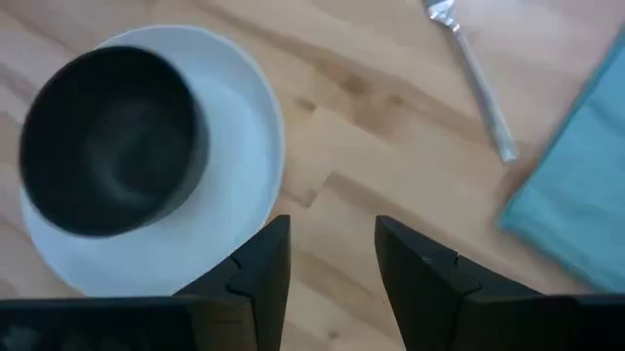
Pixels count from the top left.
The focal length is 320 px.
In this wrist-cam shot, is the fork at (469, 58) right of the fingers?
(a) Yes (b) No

a

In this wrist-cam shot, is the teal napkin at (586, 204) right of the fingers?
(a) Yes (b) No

a

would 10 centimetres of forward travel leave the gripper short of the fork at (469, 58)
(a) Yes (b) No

a

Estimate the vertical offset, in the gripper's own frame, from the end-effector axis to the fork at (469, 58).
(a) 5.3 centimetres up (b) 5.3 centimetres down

a

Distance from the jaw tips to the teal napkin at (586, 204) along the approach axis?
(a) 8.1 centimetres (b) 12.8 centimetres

b

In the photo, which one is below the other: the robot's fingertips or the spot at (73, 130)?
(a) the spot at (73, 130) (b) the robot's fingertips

b

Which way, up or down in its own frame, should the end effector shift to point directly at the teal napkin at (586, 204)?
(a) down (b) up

a

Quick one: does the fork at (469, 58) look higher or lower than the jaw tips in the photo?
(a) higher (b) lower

a

